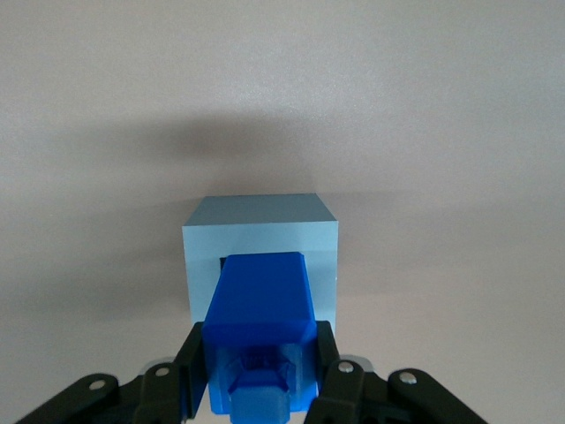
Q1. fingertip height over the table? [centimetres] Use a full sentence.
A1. To bring its tips level with the table, the hand must descend 12.7 centimeters.

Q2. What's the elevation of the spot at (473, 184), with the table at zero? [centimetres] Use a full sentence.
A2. Measured up from the table, the spot at (473, 184) is at 0.0 centimeters.

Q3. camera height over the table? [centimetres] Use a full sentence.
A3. The lens's height over the table is 26.3 centimeters.

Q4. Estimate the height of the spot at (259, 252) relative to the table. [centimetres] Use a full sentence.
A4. The spot at (259, 252) is 7.7 centimeters above the table.

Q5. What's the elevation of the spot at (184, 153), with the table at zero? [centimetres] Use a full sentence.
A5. The spot at (184, 153) is 0.0 centimeters above the table.

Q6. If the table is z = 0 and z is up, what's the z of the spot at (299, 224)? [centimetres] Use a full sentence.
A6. Relative to the table, the height of the spot at (299, 224) is 7.8 centimeters.

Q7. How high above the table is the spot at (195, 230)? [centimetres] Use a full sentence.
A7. The spot at (195, 230) is 7.7 centimeters above the table.

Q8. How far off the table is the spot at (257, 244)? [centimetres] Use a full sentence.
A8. Measured up from the table, the spot at (257, 244) is at 7.7 centimeters.

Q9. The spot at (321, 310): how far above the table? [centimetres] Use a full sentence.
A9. The spot at (321, 310) is 7.8 centimeters above the table.

